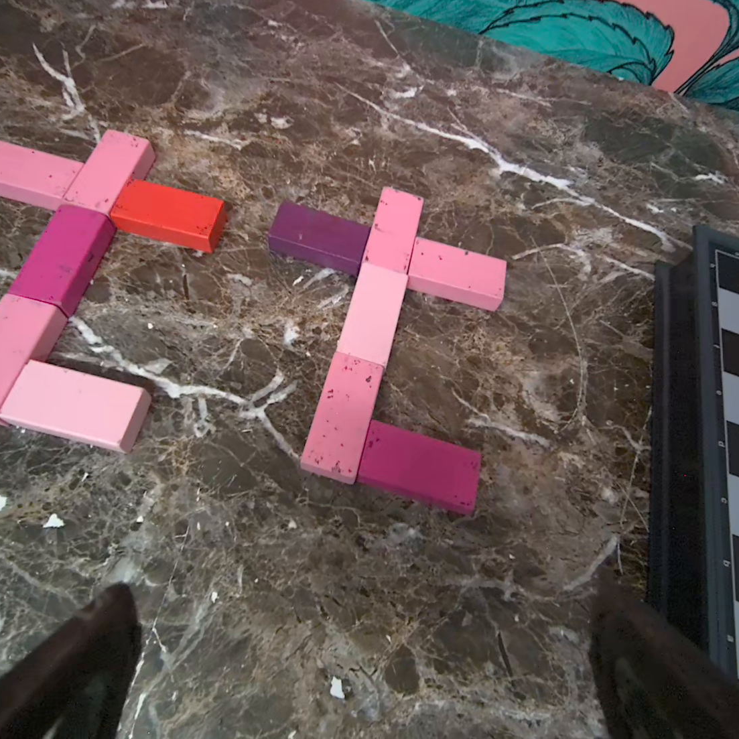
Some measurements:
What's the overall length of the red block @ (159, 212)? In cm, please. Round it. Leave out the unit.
7
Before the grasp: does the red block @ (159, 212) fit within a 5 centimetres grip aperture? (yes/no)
Yes.
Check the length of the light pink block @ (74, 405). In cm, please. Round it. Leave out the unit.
6
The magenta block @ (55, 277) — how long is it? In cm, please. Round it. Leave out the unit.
6
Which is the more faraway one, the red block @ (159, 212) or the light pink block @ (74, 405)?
red block
